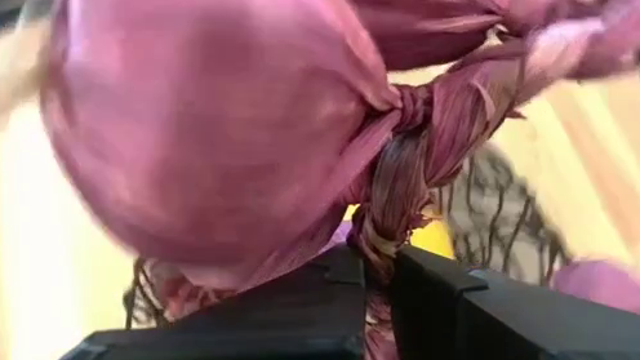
The camera's distance to the point at x=537, y=154 comes out to 401 mm.
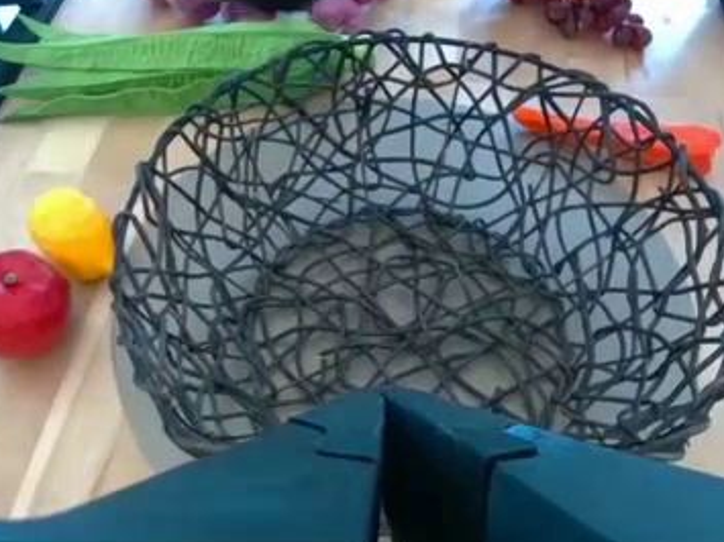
The camera's distance to the point at x=137, y=396 comes out to 397 mm.
